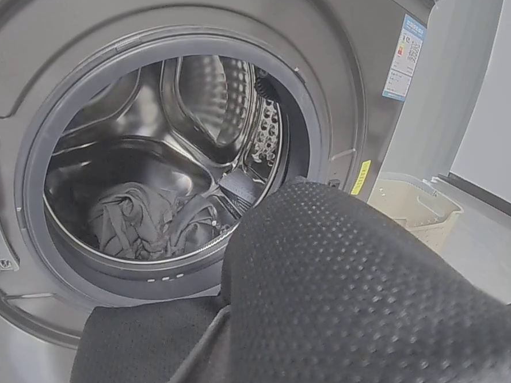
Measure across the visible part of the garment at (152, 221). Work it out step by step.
True span ≈ 20.3 cm
Edges: (88, 221), (217, 221)
Span in pixels = 217 - 88 = 129 px
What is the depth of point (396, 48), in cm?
34.5
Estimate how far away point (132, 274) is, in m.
0.346
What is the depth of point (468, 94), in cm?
184.2
